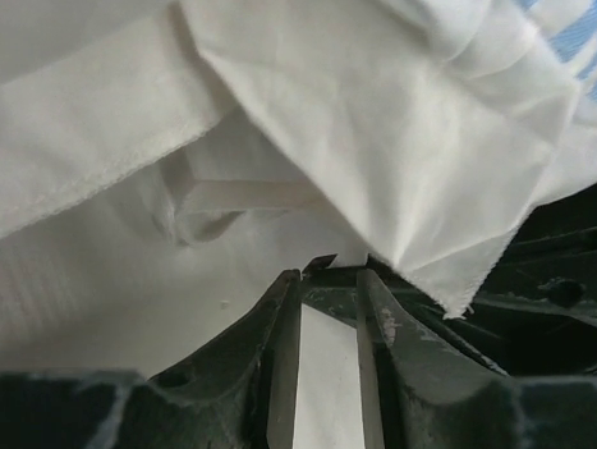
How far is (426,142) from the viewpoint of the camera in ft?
0.300

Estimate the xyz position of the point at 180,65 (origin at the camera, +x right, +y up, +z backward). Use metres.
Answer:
(-0.019, 0.026, -0.082)

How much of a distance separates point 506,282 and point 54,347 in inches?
4.74

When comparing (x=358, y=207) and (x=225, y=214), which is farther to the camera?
(x=225, y=214)

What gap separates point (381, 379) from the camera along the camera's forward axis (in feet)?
0.257

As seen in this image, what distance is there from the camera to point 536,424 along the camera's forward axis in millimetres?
31

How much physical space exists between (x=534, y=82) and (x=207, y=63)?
0.194ft

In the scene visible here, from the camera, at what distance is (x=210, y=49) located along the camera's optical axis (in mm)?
80

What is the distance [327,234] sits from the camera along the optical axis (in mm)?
212

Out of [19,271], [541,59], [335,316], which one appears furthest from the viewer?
[335,316]

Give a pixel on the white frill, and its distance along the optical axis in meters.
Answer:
[430, 128], 0.091 meters

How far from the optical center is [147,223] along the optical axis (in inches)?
6.03

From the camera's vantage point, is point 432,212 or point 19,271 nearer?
point 432,212

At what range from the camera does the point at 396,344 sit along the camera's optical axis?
3.52 inches

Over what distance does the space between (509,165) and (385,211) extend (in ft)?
0.092

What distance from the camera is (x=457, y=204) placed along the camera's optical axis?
100 millimetres

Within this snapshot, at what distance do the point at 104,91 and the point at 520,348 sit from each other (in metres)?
0.142

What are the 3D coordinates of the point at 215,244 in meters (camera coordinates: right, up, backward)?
(-0.027, -0.007, -0.170)
